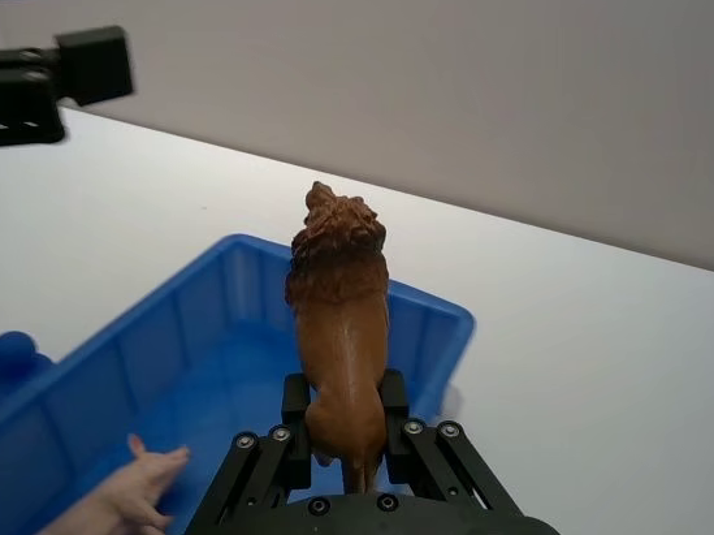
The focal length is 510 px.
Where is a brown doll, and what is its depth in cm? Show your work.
Pixel: (338, 297)
Edge pixels: (337, 195), (337, 457)
Span in the image = 457 - 195 = 262 px
Physical span ≈ 8.0 cm
Depth = focal length · physical span / span in the image = 510 · 8.0 / 262 = 15.6 cm
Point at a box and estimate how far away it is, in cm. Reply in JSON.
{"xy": [151, 361], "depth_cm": 30.6}
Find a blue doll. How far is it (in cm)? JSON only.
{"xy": [13, 363], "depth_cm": 30.7}
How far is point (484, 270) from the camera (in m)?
0.46
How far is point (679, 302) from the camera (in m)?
0.42
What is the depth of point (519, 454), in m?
0.31
